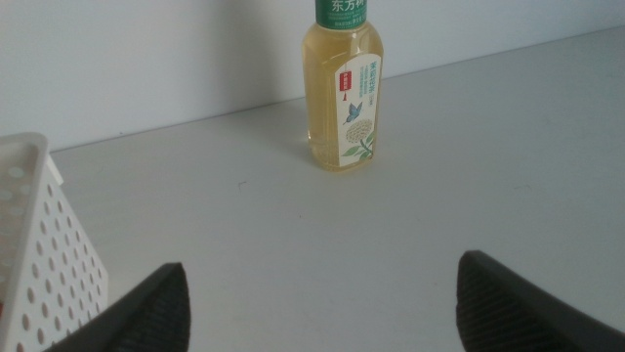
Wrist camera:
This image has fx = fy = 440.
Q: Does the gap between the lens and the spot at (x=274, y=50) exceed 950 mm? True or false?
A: False.
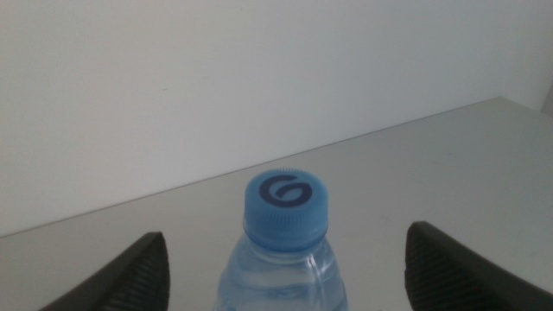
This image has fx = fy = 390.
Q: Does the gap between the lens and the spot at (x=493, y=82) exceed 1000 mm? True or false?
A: False.
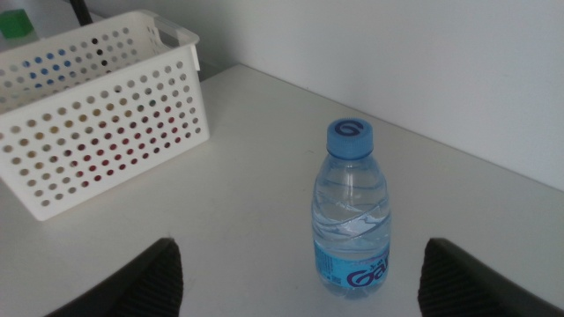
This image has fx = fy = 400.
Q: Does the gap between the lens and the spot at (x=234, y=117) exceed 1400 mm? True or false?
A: False.
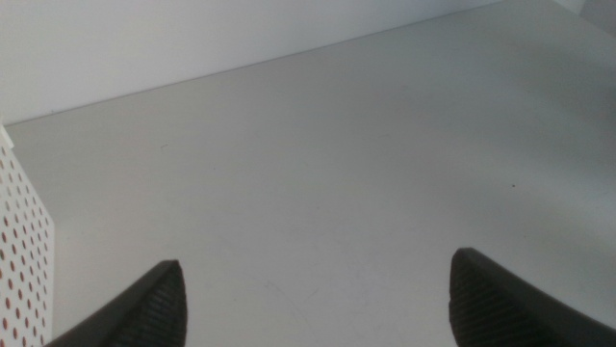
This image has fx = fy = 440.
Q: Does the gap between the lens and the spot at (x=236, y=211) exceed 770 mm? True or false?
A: False.
